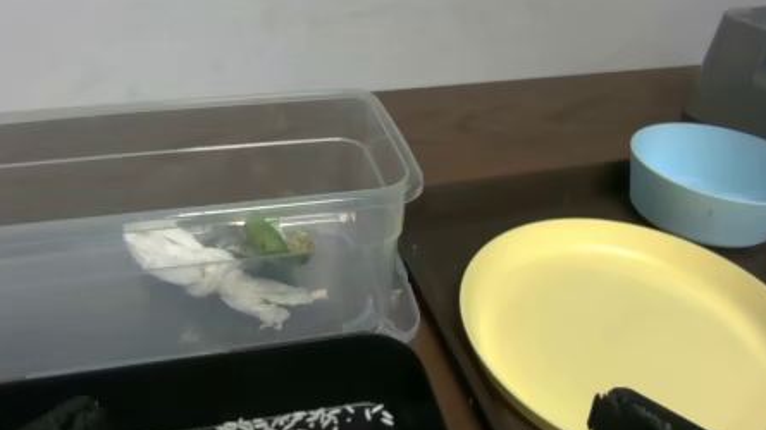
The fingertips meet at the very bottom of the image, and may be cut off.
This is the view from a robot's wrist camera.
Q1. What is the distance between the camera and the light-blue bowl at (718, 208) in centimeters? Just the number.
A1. 36.5

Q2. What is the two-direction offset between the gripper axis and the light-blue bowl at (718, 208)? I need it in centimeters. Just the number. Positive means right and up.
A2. [24.4, -7.9]

